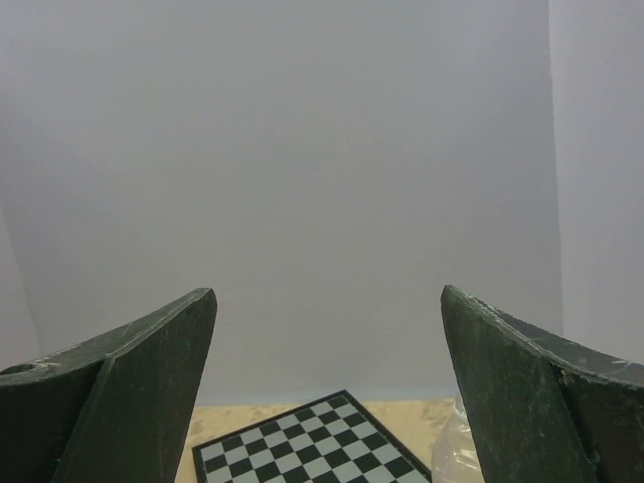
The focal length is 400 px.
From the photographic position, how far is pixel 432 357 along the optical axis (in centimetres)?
81.2

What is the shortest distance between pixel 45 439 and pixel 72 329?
41.96 inches

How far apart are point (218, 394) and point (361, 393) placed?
0.33 meters

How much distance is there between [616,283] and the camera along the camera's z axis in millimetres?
538

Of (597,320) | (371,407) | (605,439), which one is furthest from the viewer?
(371,407)

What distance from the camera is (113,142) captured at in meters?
0.83

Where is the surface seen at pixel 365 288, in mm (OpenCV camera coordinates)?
(73, 83, 806)

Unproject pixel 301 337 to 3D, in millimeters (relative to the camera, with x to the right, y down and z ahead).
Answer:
(-61, 193, 850)

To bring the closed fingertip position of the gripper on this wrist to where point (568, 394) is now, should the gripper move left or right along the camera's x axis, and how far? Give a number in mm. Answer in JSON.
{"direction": "right", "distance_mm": 44}

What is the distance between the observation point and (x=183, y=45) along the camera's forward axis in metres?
0.77

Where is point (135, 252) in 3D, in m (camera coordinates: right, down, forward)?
(-0.433, 0.010, 0.876)

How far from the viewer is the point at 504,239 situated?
74.2 centimetres

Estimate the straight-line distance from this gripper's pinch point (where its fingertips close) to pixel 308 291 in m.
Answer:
0.68

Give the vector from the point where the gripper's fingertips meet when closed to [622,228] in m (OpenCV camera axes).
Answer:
(0.384, -0.042, 0.362)

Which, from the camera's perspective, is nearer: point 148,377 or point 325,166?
point 148,377

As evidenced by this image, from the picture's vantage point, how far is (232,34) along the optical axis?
750 mm

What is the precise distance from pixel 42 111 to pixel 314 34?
0.61m

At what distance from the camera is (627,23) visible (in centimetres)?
47.7

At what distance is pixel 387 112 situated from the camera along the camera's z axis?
732mm

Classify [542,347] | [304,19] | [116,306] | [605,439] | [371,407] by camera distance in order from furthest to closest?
[116,306] > [371,407] > [304,19] > [542,347] > [605,439]

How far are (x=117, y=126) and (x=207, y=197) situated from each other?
0.805ft

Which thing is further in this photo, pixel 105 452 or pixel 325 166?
pixel 325 166

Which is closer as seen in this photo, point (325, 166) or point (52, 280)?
point (325, 166)

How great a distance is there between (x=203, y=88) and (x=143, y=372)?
0.79m

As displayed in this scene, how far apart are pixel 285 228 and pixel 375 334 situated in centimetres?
28.7

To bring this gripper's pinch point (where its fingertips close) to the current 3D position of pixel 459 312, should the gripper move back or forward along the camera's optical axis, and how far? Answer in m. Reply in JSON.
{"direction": "back", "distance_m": 0.021}

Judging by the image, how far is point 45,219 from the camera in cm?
89.7
